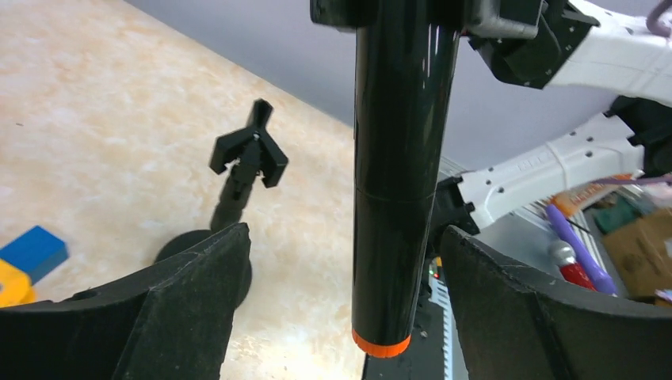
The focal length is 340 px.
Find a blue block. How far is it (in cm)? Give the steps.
Pixel: (36, 252)
Edge pixels: (21, 236), (48, 271)
Span in the image = √((48 − 21)² + (271 − 236)²) = 44 px
Real span ≈ 4.0 cm
Depth = focal length × real span / span in the image = 340 × 4.0 / 44 = 30.9 cm
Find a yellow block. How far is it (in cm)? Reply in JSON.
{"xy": [17, 294], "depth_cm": 28.8}
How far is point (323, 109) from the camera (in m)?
0.777
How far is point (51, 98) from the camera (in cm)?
44.5
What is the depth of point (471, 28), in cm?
10.0
